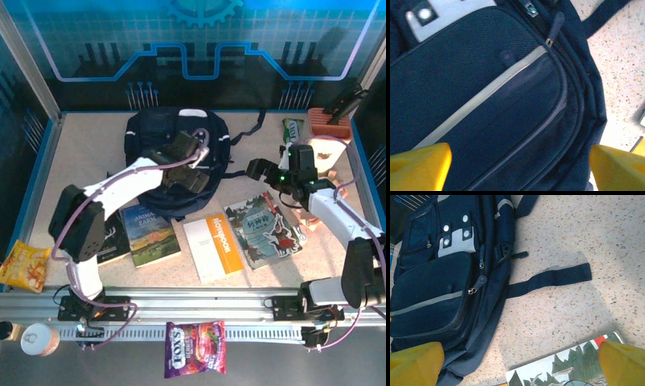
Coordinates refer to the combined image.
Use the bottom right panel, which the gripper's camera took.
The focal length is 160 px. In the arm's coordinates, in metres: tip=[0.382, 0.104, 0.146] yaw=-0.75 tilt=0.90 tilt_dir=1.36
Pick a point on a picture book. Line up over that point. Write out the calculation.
Picture book: at (561, 366)
Where the gripper would land: (576, 341)
Offset right in the picture ≈ -0.021 m
Offset up in the picture ≈ -0.030 m
Picture right, in the arm's axes = (cos(yaw), sin(yaw)) = (cos(-0.75), sin(-0.75)) = (0.732, -0.682)
Picture up, in the arm's axes = (-sin(yaw), cos(yaw)) = (0.682, 0.732)
Move = offset right · picture right + offset up · picture up = -0.021 · (0.732, -0.682) + (-0.030) · (0.682, 0.732) = (-0.036, -0.008) m
Goal = tip + move = (0.382, 0.104) + (-0.036, -0.008) = (0.346, 0.096) m
Length of the move = √((-0.036)² + (-0.008)²) = 0.037 m
Already lined up (within 0.02 m)? 0.037 ≥ 0.02, so no
